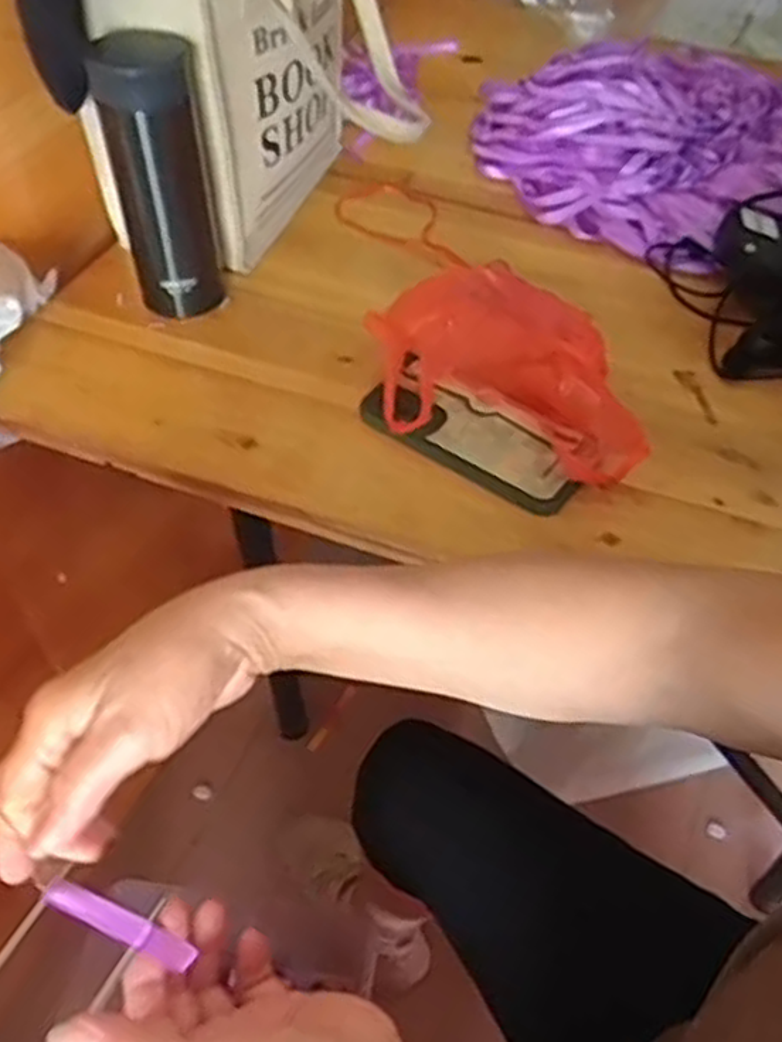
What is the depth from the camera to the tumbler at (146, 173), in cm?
67.7
